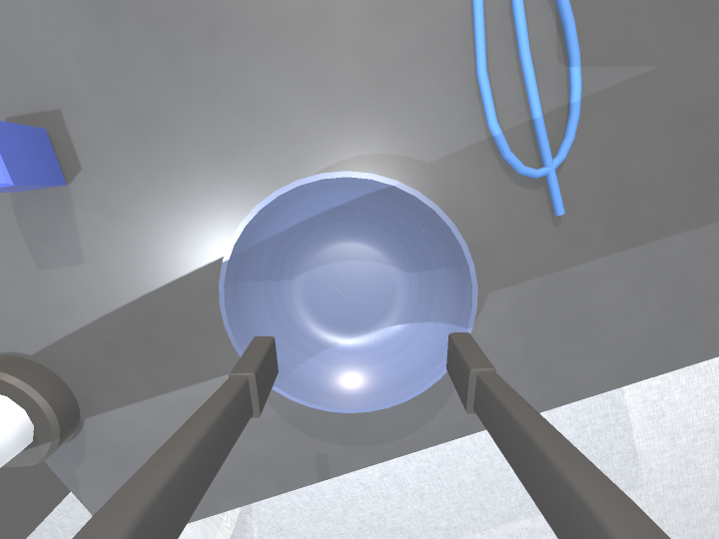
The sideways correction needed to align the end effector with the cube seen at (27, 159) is 0.19 m to the left.
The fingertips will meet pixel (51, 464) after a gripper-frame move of 0.27 m to the left, 0.16 m down and 0.09 m forward.
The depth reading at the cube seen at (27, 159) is 0.17 m.
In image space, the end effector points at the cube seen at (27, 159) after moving up.
